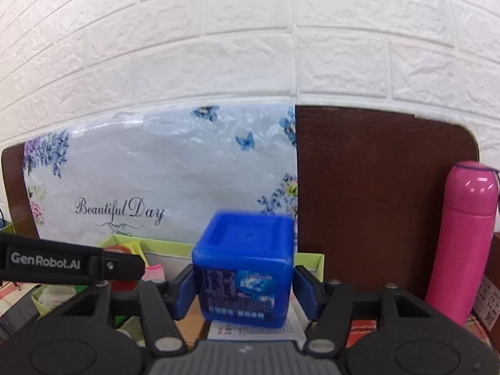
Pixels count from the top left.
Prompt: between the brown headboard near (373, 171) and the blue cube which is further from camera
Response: The brown headboard, by depth.

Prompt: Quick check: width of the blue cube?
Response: The blue cube: about 5.0 cm.

